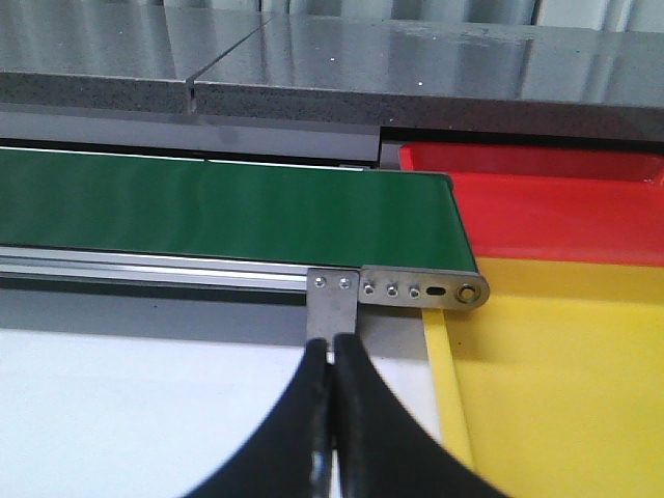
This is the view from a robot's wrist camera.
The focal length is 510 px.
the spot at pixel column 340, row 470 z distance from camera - 0.09 meters
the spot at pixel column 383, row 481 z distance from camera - 0.06 meters
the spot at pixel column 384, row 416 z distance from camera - 0.08 meters
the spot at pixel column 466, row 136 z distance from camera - 0.62 meters
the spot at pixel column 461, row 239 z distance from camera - 0.35 meters
